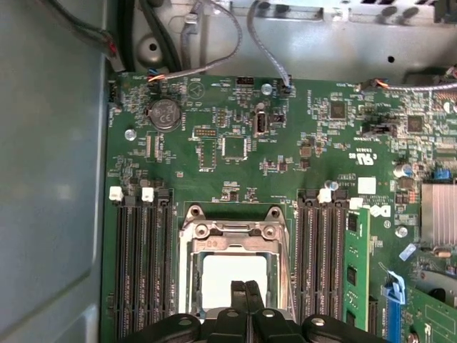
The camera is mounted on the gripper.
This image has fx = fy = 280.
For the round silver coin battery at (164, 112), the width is 23 millimetres.
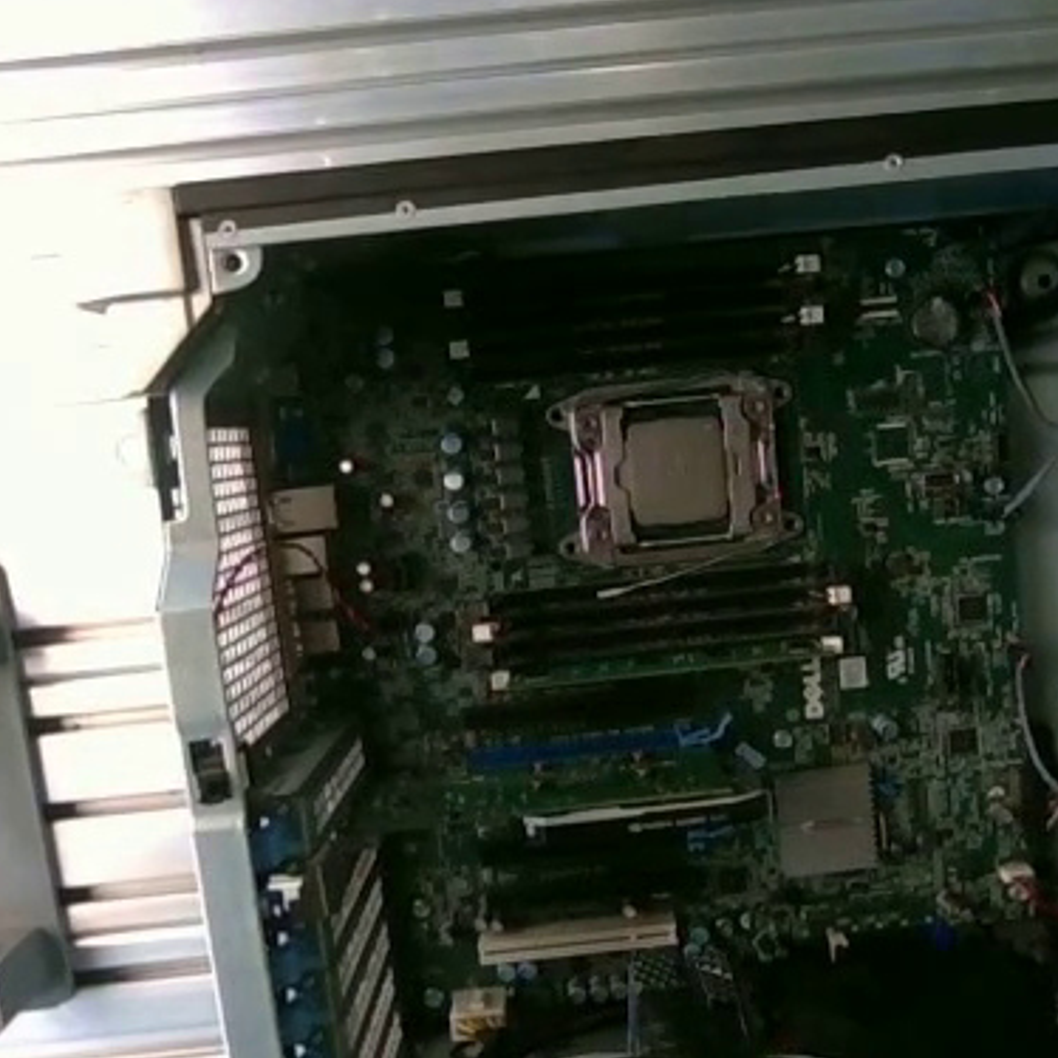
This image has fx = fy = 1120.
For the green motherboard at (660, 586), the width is 300 millimetres.
